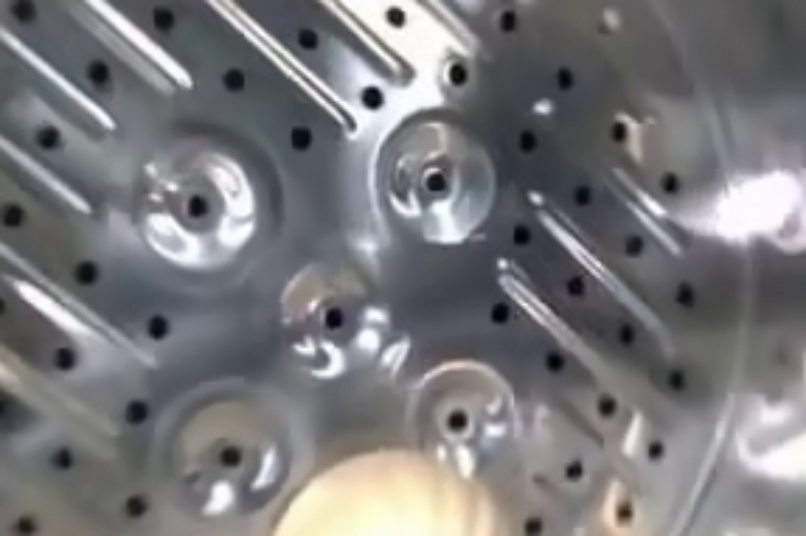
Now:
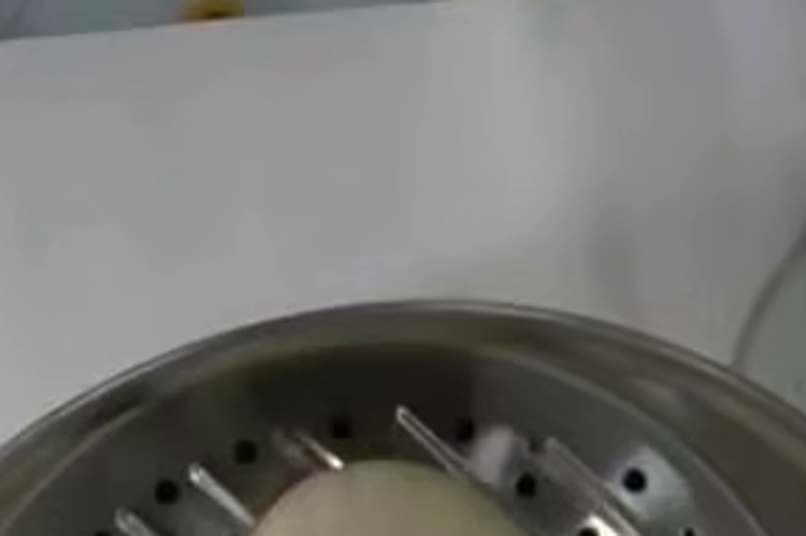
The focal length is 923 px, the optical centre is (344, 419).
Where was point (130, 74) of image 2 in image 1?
out of view
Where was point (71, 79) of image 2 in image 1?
out of view
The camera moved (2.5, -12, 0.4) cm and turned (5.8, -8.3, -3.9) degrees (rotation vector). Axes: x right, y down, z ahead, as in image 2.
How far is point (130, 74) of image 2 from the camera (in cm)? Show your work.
Same point in image 1: out of view, so can't triangulate
Estimated depth ≈ 39.3 cm
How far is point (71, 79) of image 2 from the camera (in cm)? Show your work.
Same point in image 1: out of view, so can't triangulate
Estimated depth ≈ 39.0 cm
